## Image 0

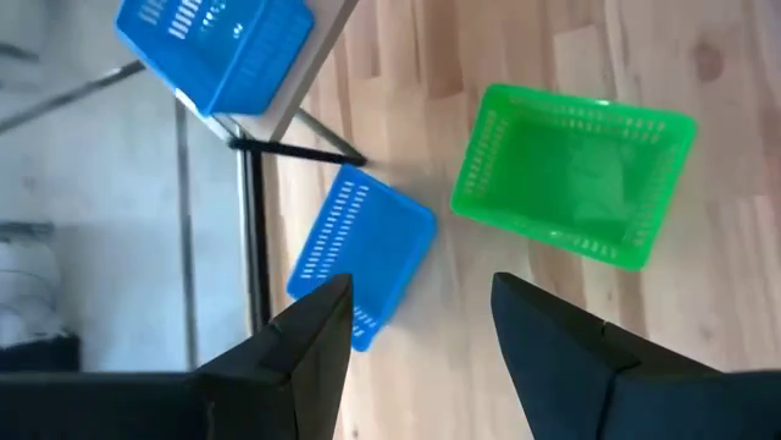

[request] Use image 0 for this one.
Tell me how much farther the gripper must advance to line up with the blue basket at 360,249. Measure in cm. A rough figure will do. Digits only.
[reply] 31
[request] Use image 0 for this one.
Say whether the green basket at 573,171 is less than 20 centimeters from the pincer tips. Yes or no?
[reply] no
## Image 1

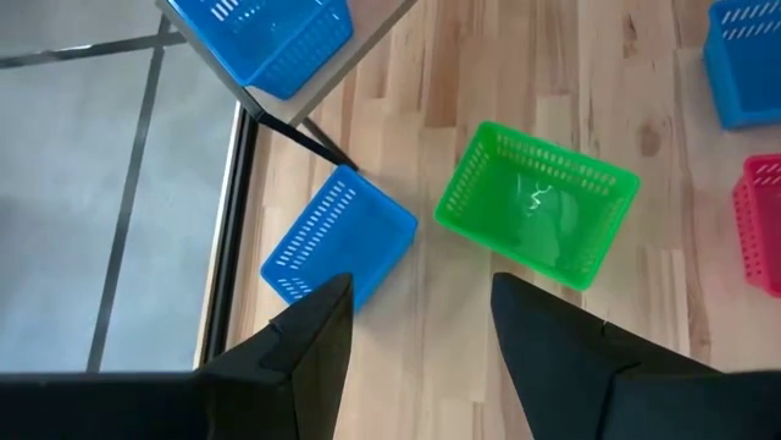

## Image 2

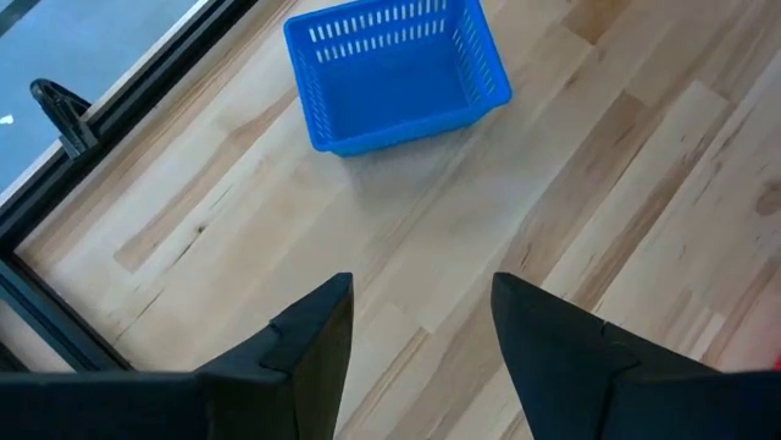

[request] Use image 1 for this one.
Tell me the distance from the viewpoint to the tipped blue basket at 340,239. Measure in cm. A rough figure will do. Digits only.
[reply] 47
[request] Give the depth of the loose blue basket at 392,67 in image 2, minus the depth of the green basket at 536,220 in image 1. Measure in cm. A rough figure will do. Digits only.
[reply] -5
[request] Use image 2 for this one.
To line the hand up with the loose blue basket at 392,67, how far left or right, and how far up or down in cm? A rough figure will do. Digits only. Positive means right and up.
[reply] (-1, 7)
